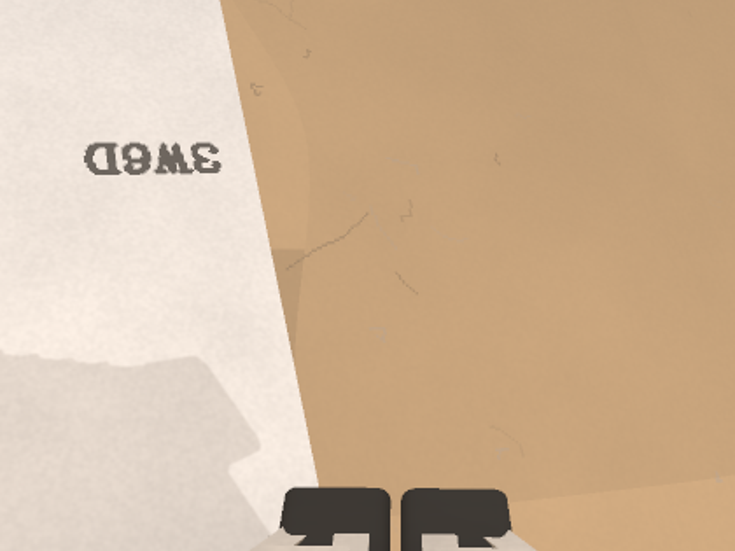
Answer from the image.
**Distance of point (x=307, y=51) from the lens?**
Around 0.148 meters.

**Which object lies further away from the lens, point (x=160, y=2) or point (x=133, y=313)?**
Point (x=160, y=2) is the farther one.

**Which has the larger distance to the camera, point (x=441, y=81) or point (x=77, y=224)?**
The farther one is point (x=441, y=81).

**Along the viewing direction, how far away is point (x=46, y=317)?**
0.115 meters or so.

